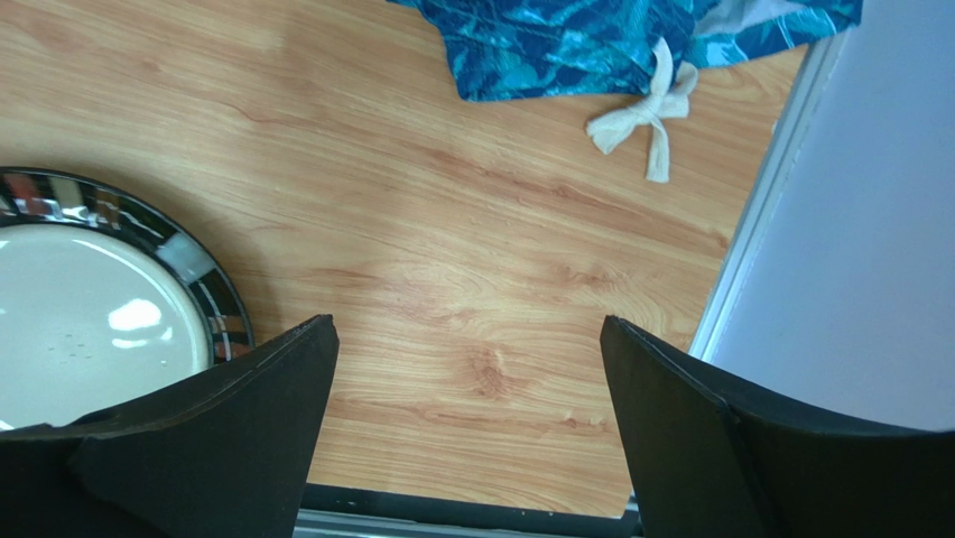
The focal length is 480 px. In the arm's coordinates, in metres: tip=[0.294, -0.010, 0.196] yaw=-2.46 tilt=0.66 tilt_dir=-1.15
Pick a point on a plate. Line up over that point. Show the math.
Plate: at (123, 316)
Spot straight below the gripper: (418, 227)
Offset right in the picture: about -0.184 m
Offset up in the picture: about -0.047 m
Picture right, in the arm's axes = (cos(yaw), sin(yaw)) = (cos(-2.46), sin(-2.46)) = (-0.777, -0.630)
Picture up, in the arm's axes = (-sin(yaw), cos(yaw)) = (0.630, -0.777)
Move = offset right * picture right + offset up * picture up = -0.184 * (-0.777, -0.630) + (-0.047) * (0.630, -0.777) = (0.113, 0.152) m
Goal = tip + move = (0.294, -0.010) + (0.113, 0.152) = (0.407, 0.142) m
Length of the move = sqrt(0.113^2 + 0.152^2) = 0.189 m
Lined up to begin with (within 0.02 m)? 0.189 >= 0.02, so no
